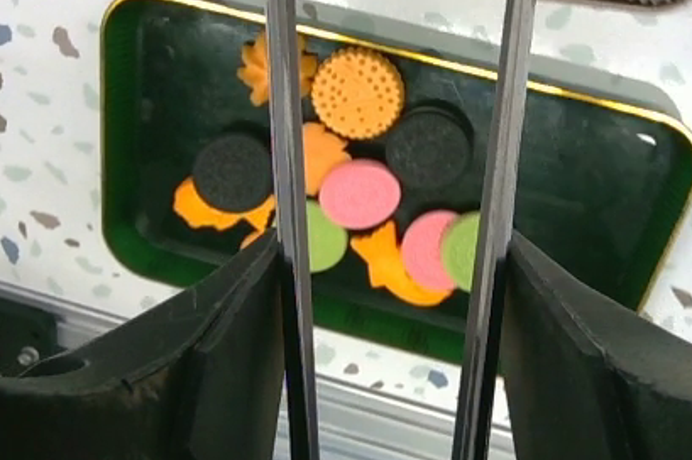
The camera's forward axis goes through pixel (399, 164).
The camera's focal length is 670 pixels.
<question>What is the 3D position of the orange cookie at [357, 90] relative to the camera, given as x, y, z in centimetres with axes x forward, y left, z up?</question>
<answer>(34.3, 2.1, 3.8)</answer>
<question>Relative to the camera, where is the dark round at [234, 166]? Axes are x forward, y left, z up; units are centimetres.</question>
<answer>(36.4, 9.0, -0.1)</answer>
